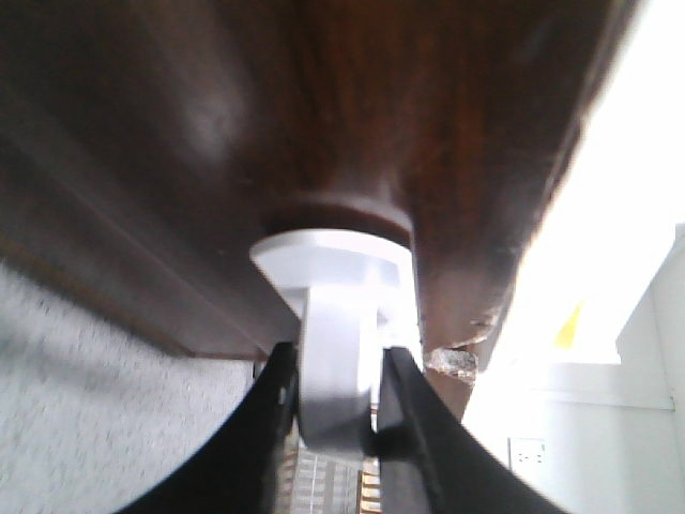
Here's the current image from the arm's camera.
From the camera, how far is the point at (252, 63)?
6.7 cm.

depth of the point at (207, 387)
41.3 cm.

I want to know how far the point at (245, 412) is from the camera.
8.3 cm.

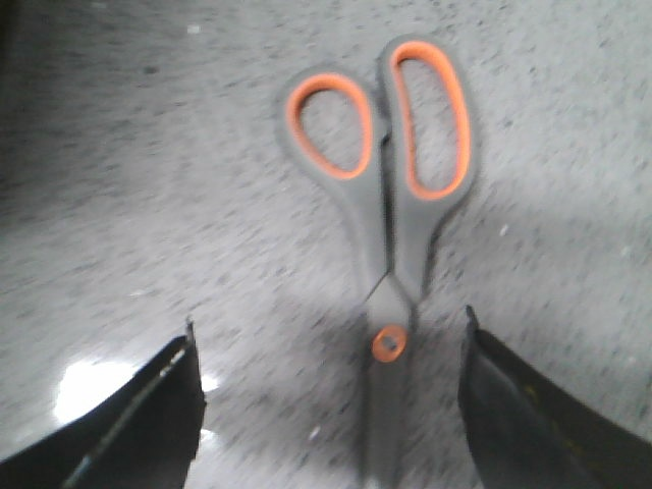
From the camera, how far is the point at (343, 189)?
19.2 cm.

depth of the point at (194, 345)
9.6 cm.

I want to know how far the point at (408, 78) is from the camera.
21.3 cm.

